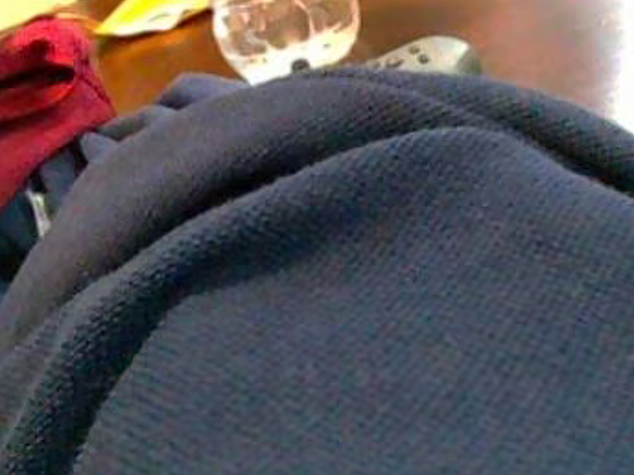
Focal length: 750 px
Question: which of point (498,72) and point (487,197) does the camera see from farther away
Answer in a sentence.
Answer: Of the pair point (498,72) and point (487,197), the one farther out is point (498,72).

Question: Say the depth of point (618,43). Answer in a sentence.
Answer: The camera is separated from point (618,43) by 28.1 cm.

Question: How far off is point (601,48) from whoever took this picture? Answer in a sentence.
Answer: Relative to the camera, point (601,48) sits at a depth of 28.2 cm.

Question: If you measured from the camera, would point (54,92) or point (410,23) be closer? Answer in a sentence.
Answer: Between point (410,23) and point (54,92), the nearer to the camera turns out to be point (54,92).

